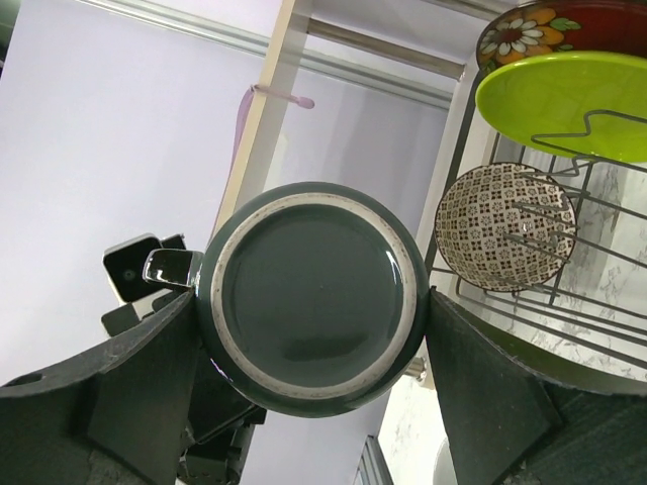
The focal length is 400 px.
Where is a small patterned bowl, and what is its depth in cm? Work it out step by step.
Position in the image: (479, 211)
Opposite edges: (505, 163), (505, 291)
Apparent span = 291 - 163 = 128 px
Real span: about 11.5 cm
Depth = focal length * real span / apparent span = 400 * 11.5 / 128 = 35.9 cm
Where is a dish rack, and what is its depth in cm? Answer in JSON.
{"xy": [584, 315], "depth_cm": 32.5}
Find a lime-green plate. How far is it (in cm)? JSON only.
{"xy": [542, 95], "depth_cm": 27.4}
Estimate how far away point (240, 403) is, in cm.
24.3
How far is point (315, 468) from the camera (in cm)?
84.5
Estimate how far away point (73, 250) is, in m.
0.808
